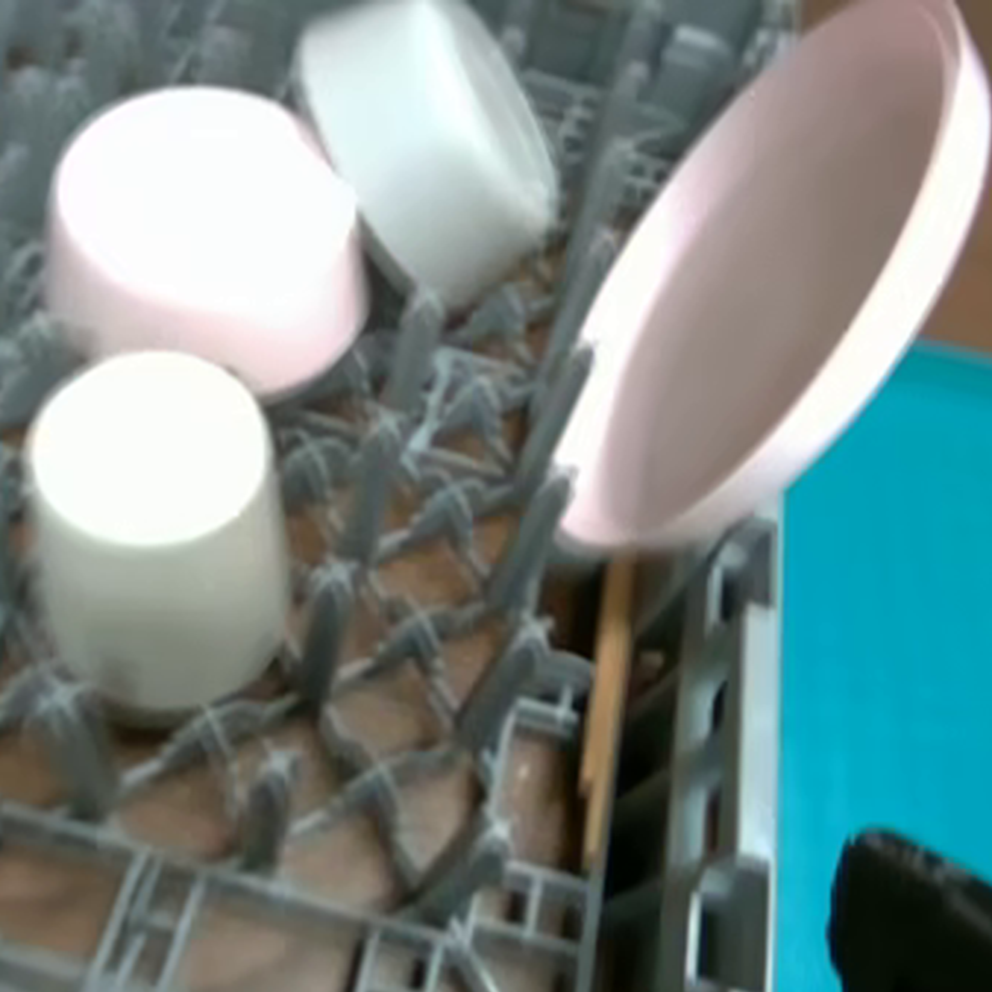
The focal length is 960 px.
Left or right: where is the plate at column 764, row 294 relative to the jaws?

right

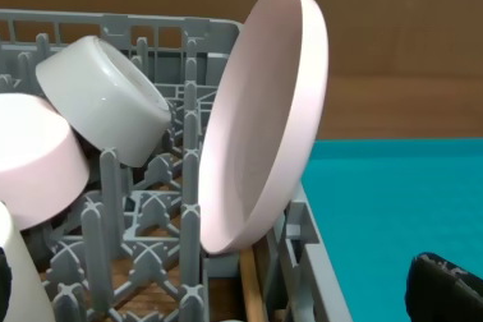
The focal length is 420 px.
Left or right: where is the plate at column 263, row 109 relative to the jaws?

right

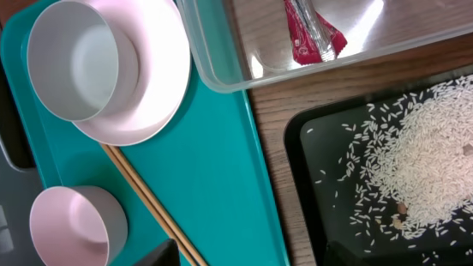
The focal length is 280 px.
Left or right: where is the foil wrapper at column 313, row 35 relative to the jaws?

right

